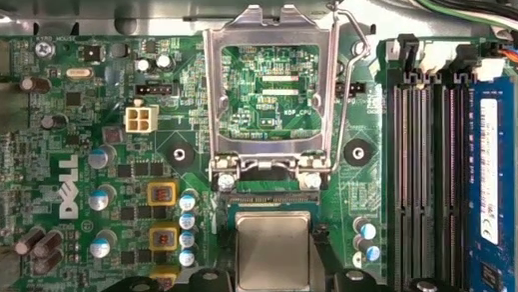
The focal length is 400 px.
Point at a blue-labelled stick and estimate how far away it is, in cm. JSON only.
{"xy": [491, 166], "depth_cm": 14.7}
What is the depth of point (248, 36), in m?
0.14
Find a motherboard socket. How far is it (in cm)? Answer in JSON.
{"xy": [271, 199], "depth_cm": 15.8}
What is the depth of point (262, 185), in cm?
16.5
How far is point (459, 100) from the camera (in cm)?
16.1
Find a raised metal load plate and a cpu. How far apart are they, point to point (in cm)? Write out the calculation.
Raised metal load plate: at (271, 97), depth ≈ 16.7 cm
Cpu: at (273, 249), depth ≈ 15.4 cm
Offset in the image plane ≈ 5.9 cm
Depth offset = 16.7 - 15.4 = 1.3 cm
Straight-line distance = √(offset in the image plane² + depth offset²) = √(5.9² + 1.3²) = 6.0 cm
